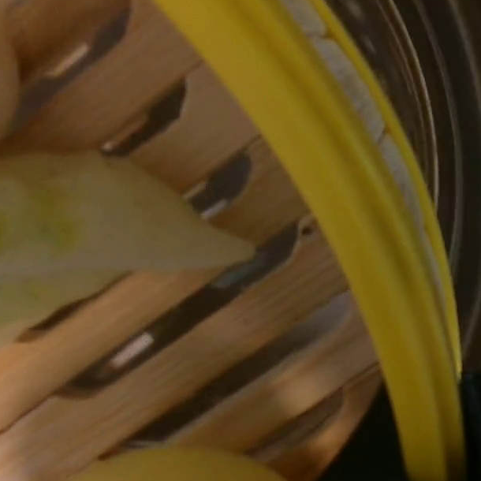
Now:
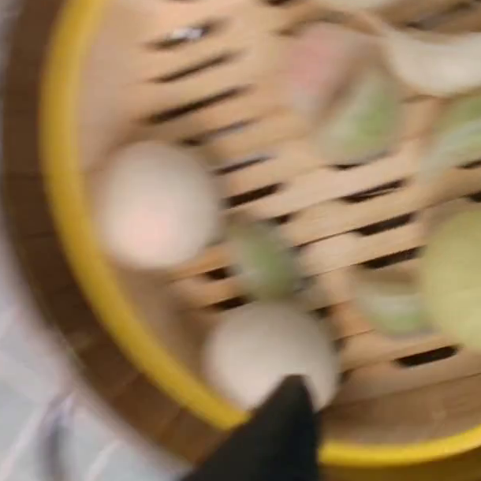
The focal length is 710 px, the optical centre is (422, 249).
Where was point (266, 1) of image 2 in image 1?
out of view
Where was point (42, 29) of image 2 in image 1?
out of view
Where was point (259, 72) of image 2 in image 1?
out of view
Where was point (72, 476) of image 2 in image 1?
out of view
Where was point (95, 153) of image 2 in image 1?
out of view
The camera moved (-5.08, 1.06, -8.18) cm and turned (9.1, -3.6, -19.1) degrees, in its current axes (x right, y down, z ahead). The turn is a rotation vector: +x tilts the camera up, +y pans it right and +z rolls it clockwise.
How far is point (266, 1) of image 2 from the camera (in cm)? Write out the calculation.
In image 1: out of view, so can't triangulate
Depth ≈ 26.1 cm
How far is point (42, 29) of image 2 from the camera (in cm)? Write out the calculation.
In image 1: out of view, so can't triangulate
Depth ≈ 24.8 cm
